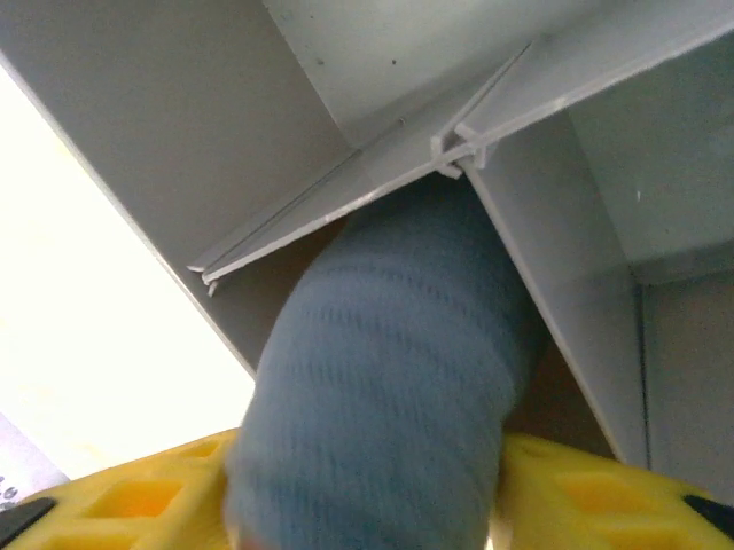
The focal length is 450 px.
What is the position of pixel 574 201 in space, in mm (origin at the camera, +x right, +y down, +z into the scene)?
(46, -18, 101)

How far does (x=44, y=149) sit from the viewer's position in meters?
0.221

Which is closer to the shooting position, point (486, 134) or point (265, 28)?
point (486, 134)

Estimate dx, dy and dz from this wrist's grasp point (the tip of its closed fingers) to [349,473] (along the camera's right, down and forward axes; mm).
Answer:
(-3, -10, -34)

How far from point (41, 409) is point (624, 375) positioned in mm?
564

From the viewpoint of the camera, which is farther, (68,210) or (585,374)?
(68,210)

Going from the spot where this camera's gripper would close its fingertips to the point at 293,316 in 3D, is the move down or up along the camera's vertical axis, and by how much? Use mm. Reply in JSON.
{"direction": "up", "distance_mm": 29}

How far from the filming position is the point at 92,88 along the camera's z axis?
0.090 metres

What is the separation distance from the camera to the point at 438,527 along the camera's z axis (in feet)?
0.202

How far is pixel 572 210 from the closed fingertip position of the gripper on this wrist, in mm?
68

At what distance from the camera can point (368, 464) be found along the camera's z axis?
6.0 cm

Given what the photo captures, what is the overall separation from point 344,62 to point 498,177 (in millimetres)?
90

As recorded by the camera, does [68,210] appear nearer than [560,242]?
No

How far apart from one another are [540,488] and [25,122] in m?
0.264

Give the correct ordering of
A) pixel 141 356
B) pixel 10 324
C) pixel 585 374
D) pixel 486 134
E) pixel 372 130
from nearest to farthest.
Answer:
1. pixel 486 134
2. pixel 585 374
3. pixel 372 130
4. pixel 141 356
5. pixel 10 324

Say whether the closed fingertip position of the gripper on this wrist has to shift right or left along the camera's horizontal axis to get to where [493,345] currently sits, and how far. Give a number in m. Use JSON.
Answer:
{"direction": "right", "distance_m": 0.020}

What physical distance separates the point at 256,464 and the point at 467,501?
0.031 m

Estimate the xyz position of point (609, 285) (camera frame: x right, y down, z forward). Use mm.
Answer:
(58, 1, 108)

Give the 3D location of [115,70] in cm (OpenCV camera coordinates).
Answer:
(-5.3, -4.4, 9.4)

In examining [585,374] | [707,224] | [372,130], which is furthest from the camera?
[372,130]

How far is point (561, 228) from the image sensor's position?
8.8cm

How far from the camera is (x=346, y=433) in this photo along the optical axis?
2.41 inches

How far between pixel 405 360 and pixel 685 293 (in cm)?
10.3

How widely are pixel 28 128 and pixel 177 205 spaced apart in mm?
181

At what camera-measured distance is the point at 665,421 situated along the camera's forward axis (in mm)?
99

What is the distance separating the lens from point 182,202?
100 millimetres

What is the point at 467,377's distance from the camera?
6.9 cm
